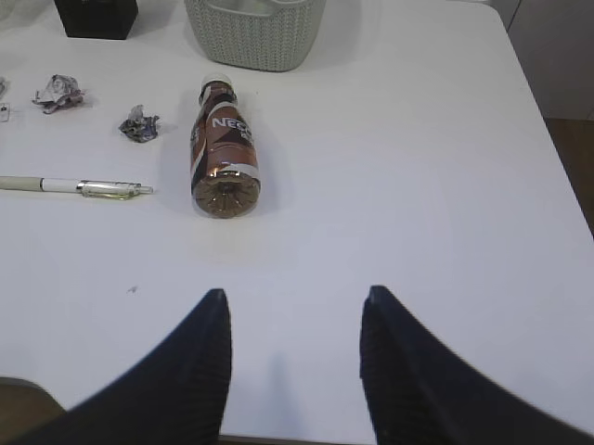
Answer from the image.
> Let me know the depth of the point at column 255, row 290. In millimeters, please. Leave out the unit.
363
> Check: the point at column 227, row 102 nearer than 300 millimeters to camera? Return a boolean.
false
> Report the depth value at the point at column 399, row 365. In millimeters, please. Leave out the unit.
85
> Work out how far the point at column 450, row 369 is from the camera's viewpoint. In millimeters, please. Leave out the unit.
79
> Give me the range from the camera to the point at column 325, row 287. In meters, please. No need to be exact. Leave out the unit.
0.37
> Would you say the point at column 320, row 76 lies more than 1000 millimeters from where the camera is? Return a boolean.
false
